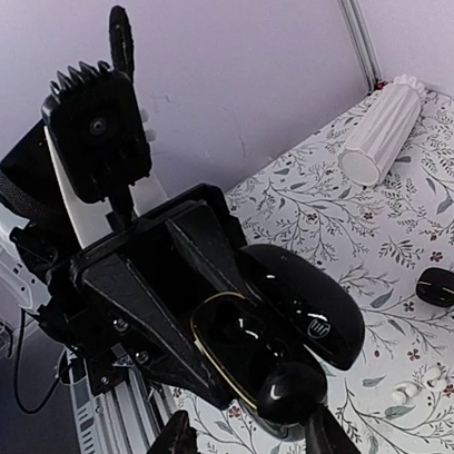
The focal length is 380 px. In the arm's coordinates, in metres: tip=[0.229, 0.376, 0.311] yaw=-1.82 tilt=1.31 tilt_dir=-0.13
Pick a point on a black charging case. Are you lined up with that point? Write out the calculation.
Black charging case: pixel (440, 285)
Going straight down, the gripper lands at: (249, 424)
Error right in the picture ≈ 0.115 m
Error up in the picture ≈ 0.210 m
Picture right, in the arm's axes = (cos(yaw), sin(yaw)) = (cos(-1.82), sin(-1.82)) = (-0.247, -0.969)
Picture up, in the arm's axes = (-sin(yaw), cos(yaw)) = (0.969, -0.247)
Move = error right × picture right + error up × picture up = 0.115 × (-0.247, -0.969) + 0.210 × (0.969, -0.247) = (0.175, -0.163) m
Target = tip + move = (0.229, 0.376) + (0.175, -0.163) = (0.404, 0.213) m
Distance to move = √(0.175² + (-0.163)²) = 0.239 m
Lined up (within 0.02 m)? 0.239 ≥ 0.02, so no
